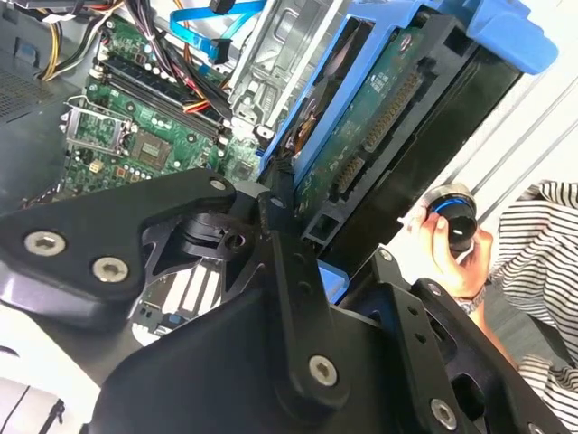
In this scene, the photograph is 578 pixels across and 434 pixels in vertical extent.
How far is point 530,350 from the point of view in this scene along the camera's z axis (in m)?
1.886

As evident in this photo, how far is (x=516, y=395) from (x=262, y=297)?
0.065 metres

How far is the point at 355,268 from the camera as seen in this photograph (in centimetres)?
12.8

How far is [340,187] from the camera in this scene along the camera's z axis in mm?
115

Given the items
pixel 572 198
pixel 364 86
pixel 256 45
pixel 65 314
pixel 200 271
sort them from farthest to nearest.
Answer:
pixel 572 198, pixel 200 271, pixel 256 45, pixel 364 86, pixel 65 314

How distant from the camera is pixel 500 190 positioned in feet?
1.544

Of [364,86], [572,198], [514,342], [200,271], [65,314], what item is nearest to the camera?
[65,314]

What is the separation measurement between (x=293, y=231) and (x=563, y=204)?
0.797 metres

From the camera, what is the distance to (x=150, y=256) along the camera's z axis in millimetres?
91

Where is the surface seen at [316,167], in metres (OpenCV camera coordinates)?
(0.011, -0.018, 0.135)

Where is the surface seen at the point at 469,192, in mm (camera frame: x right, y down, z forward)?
(238, -30, 467)

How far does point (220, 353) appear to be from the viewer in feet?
0.212

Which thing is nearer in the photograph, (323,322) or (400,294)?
(323,322)

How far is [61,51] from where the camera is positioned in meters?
0.383

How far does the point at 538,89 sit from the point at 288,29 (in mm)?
330

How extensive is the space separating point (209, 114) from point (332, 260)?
0.314 metres

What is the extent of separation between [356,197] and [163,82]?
33.8cm

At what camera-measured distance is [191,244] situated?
0.104m

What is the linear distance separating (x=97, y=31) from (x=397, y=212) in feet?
1.263

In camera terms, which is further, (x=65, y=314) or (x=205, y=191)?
(x=205, y=191)

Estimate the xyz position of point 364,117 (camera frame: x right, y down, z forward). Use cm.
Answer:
(2.4, -3.1, 11.2)

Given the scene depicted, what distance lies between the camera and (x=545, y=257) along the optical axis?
74.0 centimetres
